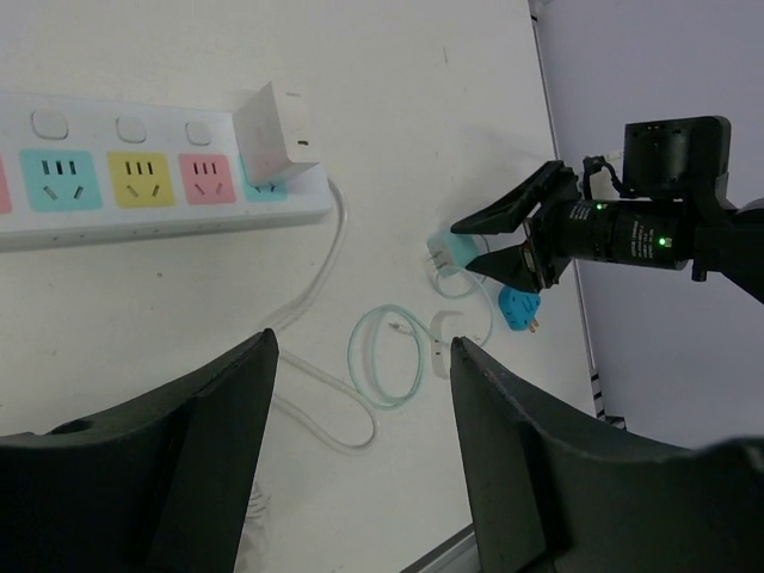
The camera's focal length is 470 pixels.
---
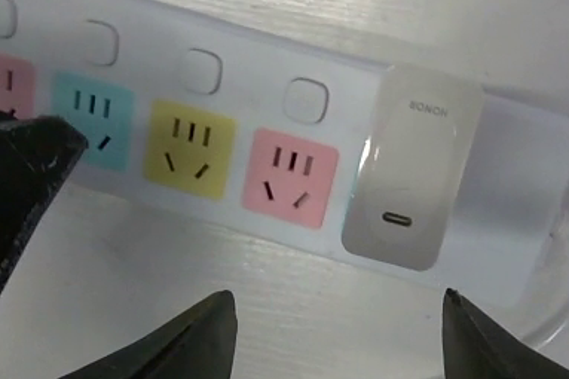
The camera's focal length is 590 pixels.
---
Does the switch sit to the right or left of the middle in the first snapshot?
left

